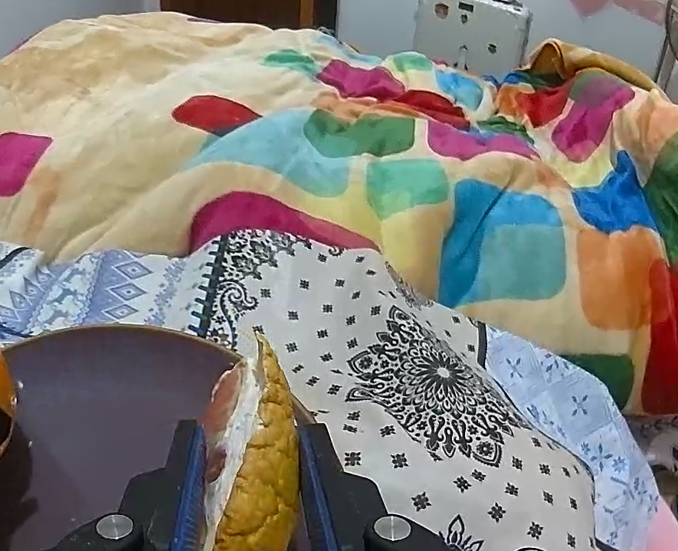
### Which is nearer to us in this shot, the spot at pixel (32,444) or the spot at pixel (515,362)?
spot at pixel (32,444)

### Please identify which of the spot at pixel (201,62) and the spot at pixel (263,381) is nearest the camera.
spot at pixel (263,381)

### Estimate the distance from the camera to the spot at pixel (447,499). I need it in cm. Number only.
16.6

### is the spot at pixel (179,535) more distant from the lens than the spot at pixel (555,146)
Nope

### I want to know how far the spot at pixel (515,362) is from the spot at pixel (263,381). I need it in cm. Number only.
27.7

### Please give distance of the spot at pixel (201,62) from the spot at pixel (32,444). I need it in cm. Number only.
63.0

